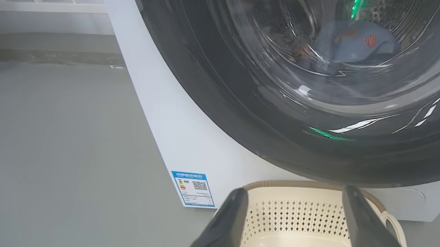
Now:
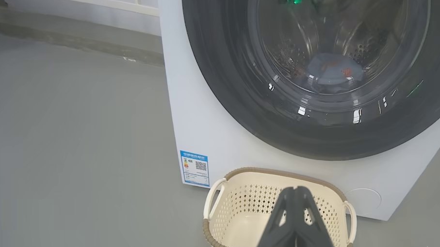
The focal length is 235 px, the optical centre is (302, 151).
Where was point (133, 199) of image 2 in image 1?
[128, 233]
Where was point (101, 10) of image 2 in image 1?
[79, 18]
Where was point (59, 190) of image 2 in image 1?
[46, 231]
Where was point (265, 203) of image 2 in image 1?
[283, 219]
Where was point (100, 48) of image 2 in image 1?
[83, 60]
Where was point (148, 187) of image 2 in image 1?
[145, 215]
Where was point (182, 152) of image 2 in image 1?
[174, 173]
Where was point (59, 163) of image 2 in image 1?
[44, 199]
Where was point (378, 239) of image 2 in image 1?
out of view
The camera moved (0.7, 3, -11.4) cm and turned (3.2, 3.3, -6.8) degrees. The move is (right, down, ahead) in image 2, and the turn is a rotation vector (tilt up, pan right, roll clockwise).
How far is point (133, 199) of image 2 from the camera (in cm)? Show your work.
Match in image 1: (128, 233)
Lens distortion: too large to triangulate
Depth ≈ 53.4 cm
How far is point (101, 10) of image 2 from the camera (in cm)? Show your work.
Match in image 1: (79, 18)
Lens distortion: too large to triangulate
Depth ≈ 94.7 cm
